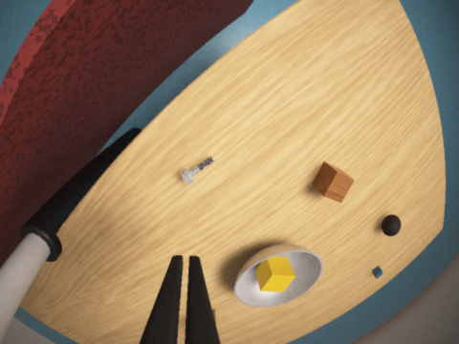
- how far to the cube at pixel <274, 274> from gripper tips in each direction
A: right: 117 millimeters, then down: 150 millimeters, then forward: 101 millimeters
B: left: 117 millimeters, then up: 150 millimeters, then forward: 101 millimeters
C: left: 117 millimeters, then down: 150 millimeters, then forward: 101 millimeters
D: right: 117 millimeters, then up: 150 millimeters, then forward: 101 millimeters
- A
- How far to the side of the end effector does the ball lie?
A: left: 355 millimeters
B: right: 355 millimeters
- B
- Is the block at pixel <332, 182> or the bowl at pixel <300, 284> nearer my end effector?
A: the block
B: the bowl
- A
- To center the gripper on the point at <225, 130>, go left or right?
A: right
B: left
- A
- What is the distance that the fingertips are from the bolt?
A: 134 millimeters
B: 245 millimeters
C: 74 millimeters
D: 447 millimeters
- A
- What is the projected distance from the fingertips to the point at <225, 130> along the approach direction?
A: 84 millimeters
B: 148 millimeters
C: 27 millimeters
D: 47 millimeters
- B
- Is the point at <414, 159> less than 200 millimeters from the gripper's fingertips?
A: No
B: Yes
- A
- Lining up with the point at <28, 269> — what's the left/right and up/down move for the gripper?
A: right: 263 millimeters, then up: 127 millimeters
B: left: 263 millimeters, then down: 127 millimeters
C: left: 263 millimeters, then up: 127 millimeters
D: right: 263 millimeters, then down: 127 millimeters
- B
